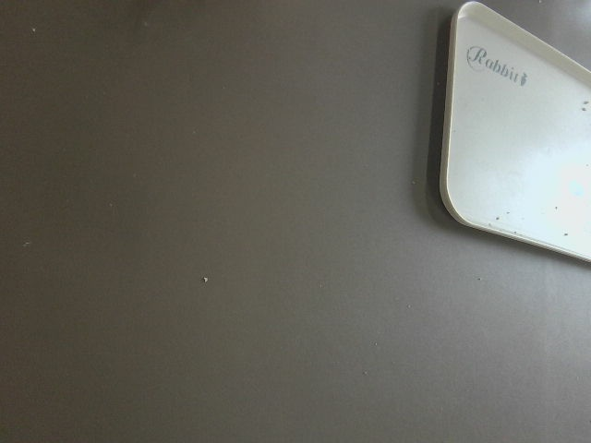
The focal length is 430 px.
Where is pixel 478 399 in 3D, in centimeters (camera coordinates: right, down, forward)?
(15.6, 14.9, 36.5)

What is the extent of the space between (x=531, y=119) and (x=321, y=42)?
0.250m

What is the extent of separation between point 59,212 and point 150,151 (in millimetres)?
63

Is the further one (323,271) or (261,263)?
(323,271)

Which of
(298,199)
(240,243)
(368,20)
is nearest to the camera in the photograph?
(240,243)

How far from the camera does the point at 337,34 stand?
13.58 inches

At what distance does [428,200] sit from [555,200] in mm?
175

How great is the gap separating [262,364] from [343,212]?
0.408ft

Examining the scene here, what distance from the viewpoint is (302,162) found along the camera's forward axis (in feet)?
1.035

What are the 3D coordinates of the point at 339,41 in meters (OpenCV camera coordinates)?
(0.035, -0.146, 0.345)

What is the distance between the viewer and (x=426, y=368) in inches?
13.52

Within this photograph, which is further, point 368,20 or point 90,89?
point 368,20

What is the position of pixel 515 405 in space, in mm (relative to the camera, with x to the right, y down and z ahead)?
(197, 163, 385)

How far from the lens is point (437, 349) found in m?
0.351

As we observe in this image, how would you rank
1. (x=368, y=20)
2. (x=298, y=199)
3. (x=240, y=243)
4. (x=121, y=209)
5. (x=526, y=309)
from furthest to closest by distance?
(x=526, y=309) → (x=368, y=20) → (x=298, y=199) → (x=240, y=243) → (x=121, y=209)

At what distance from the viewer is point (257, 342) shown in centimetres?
28.3

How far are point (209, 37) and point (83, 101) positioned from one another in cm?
9.5

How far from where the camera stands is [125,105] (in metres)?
0.263

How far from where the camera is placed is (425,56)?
387mm

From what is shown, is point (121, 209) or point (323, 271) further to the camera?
point (323, 271)

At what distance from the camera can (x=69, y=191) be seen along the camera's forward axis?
9.59 inches

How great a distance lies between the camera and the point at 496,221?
1.311ft

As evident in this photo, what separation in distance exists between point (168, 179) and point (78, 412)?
14.1 cm
